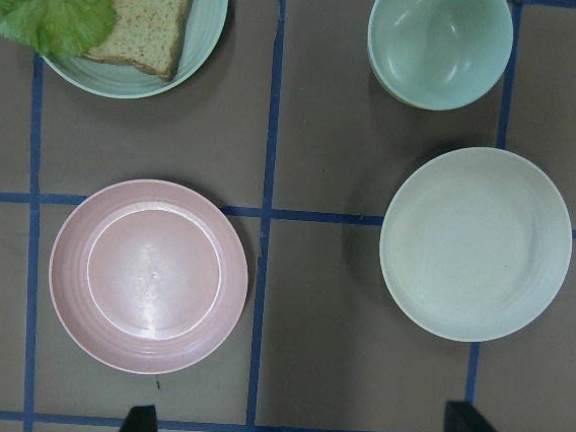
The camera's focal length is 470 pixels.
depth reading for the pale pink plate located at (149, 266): 50.5 cm
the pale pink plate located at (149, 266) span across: 20.6 cm
